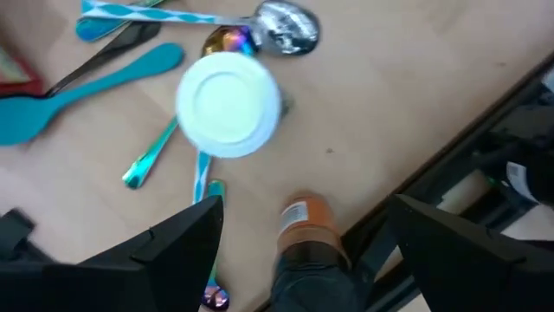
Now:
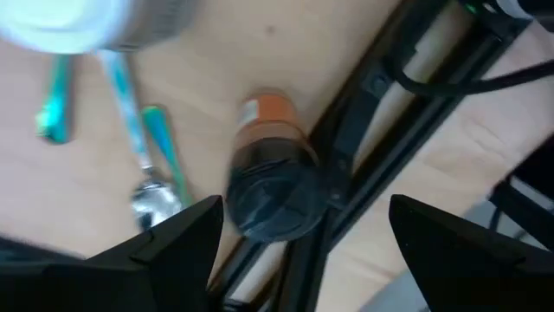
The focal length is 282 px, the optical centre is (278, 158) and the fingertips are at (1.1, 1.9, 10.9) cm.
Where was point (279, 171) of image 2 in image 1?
[324, 272]
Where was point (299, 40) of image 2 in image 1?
[350, 163]
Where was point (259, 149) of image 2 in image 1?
[309, 251]
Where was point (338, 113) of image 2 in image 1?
[371, 229]
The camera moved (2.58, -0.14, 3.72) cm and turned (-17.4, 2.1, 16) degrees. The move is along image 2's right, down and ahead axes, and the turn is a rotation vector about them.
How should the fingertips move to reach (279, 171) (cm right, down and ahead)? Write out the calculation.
Match in image 1: (324, 272)
Lens distortion: small
Without the rotation = (324, 272) rotated by (17.4, -2.1, -16) degrees = (327, 167)
Parallax in x = 327 - 279 = 48 px
Pixels from centre = 327 - 278 = 49 px
Depth = (focal length · move right - pixels from centre · move ahead) / parallax = (282 · 2.58 - 49 · 3.72) / 48 = (727.56 - 182.28) / 48 = 545.28 / 48 = 11.4 cm
Right of the camera = (x - centre x) · depth / focal length = (279 - 278) · 11.4 / 282 = 0.0 cm
Down from the camera = (y - centre y) · depth / focal length = (171 - 158) · 11.4 / 282 = 0.5 cm
From the fingertips = (right, down, depth) - fingertips = (0.0, 0.5, 11.4) - (1.1, 1.9, 10.9) = (-1.1, -1.4, 0.5) cm
Is that point where the fingertips would close? maybe
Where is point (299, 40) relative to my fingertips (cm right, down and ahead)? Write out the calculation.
Match in image 1: (350, 163)
Lens distortion: small
Without the rotation = (350, 163) rotated by (17.4, -2.1, -16) degrees = (329, 57)
Parallax in x = 329 - 299 = 30 px
Pixels from centre = 329 - 278 = 51 px
Depth = (focal length · move right - pixels from centre · move ahead) / parallax = (282 · 2.58 - 51 · 3.72) / 30 = (727.56 - 189.72) / 30 = 537.84 / 30 = 17.9 cm
Right of the camera = (x - centre x) · depth / focal length = (299 - 278) · 17.9 / 282 = 1.3 cm
Down from the camera = (y - centre y) · depth / focal length = (40 - 158) · 17.9 / 282 = -7.5 cm
From the fingertips = (right, down, depth) - fingertips = (1.3, -7.5, 17.9) - (1.1, 1.9, 10.9) = (0.2, -9.4, 7.0) cm
Is that point where the fingertips would close? no
